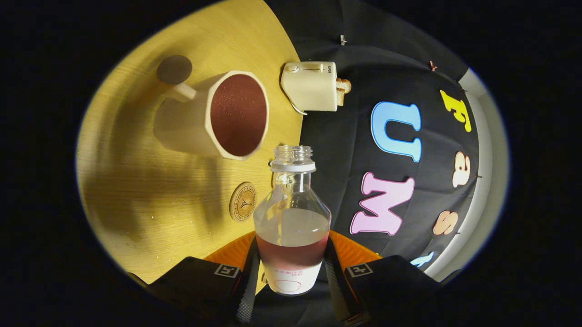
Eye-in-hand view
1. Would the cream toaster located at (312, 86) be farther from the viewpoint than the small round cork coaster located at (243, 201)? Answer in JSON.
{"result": true}
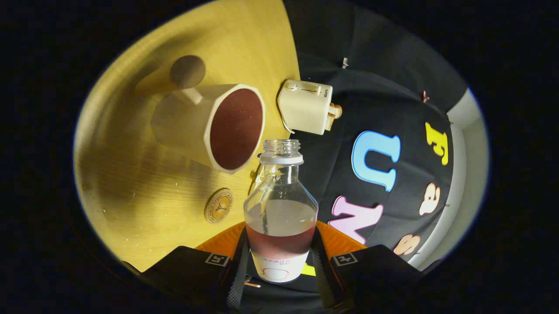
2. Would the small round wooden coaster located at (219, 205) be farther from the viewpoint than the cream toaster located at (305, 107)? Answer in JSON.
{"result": false}
